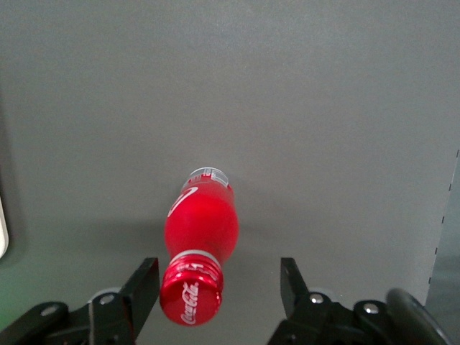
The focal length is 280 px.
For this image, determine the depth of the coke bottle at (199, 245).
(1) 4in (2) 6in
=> (2) 6in
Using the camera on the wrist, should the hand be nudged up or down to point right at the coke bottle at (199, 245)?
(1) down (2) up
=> (2) up
